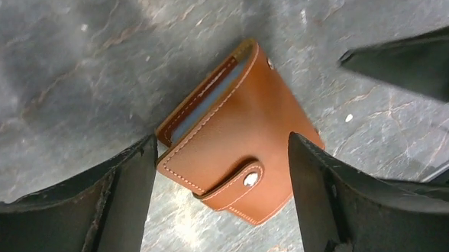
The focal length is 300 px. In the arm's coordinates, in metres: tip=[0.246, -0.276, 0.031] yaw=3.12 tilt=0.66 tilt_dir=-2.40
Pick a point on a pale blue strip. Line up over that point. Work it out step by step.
Pale blue strip: pixel (209, 100)
Going straight down, the gripper lands at: (219, 141)
Offset right in the picture ≈ 0.000 m
Offset up in the picture ≈ 0.019 m
Picture right, in the arm's axes = (cos(yaw), sin(yaw)) = (cos(3.12), sin(3.12)) = (-1.000, 0.022)
Picture up, in the arm's axes = (-sin(yaw), cos(yaw)) = (-0.022, -1.000)
Move = offset right × picture right + offset up × picture up = 0.000 × (-1.000, 0.022) + 0.019 × (-0.022, -1.000) = (0.000, -0.019) m
New position = tip + move = (0.246, -0.276) + (0.000, -0.019) = (0.246, -0.295) m
Length of the move = √(0.000² + (-0.019)²) = 0.019 m
Lined up to begin with (within 0.02 m)? 0.019 < 0.02, so yes
